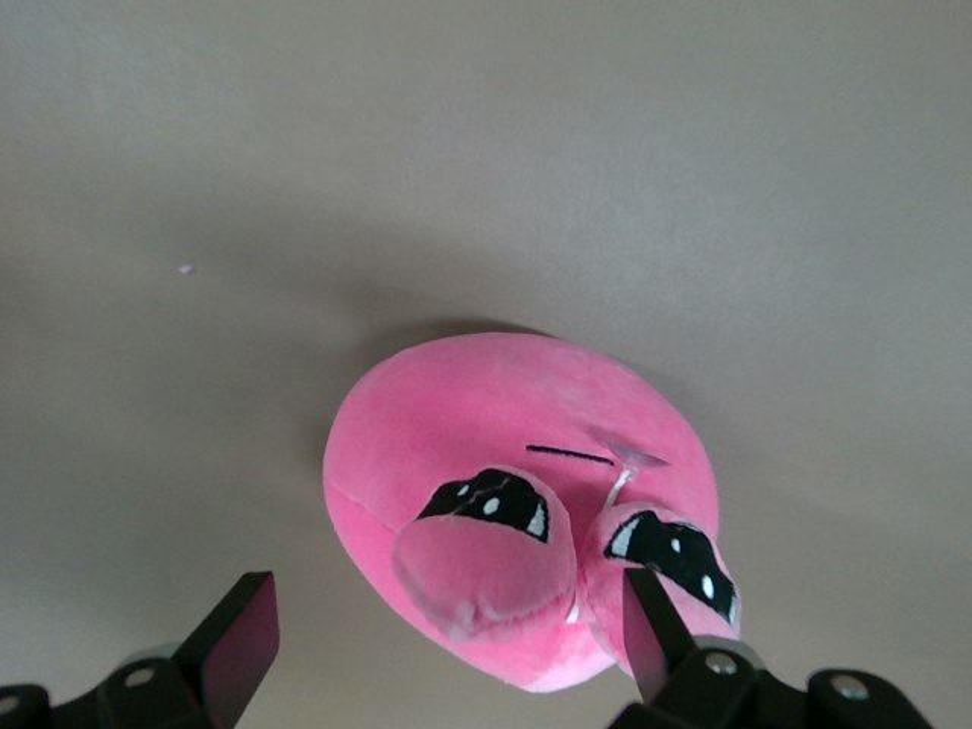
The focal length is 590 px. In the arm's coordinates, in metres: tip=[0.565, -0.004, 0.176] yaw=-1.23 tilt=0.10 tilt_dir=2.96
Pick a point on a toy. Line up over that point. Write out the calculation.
Toy: pixel (508, 470)
Spot straight below the gripper: (450, 580)
Error right in the picture ≈ 0.015 m
Error up in the picture ≈ 0.019 m
Picture right, in the arm's axes = (cos(yaw), sin(yaw)) = (cos(-1.23), sin(-1.23)) = (0.334, -0.942)
Picture up, in the arm's axes = (-sin(yaw), cos(yaw)) = (0.942, 0.334)
Move = error right × picture right + error up × picture up = 0.015 × (0.334, -0.942) + 0.019 × (0.942, 0.334) = (0.023, -0.008) m
New position = tip + move = (0.565, -0.004) + (0.023, -0.008) = (0.588, -0.012) m
Length of the move = √(0.023² + (-0.008)²) = 0.024 m
Lined up before moving (within 0.02 m)? 0.024 ≥ 0.02, so no
